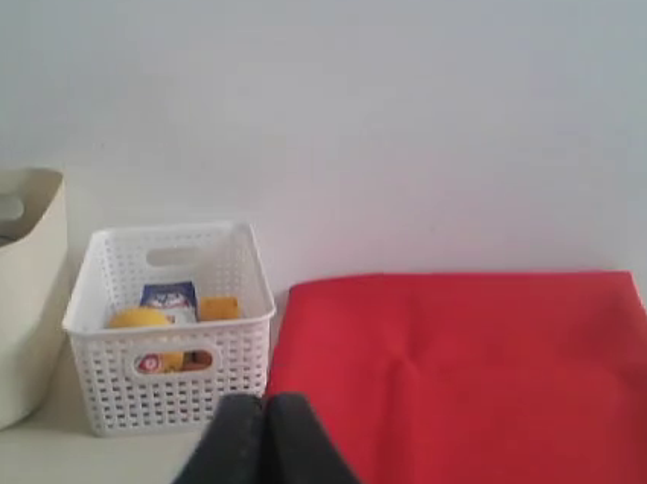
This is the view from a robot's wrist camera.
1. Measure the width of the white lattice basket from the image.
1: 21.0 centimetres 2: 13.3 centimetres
2
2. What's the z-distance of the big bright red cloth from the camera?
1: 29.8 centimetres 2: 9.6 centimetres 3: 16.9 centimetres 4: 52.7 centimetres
4
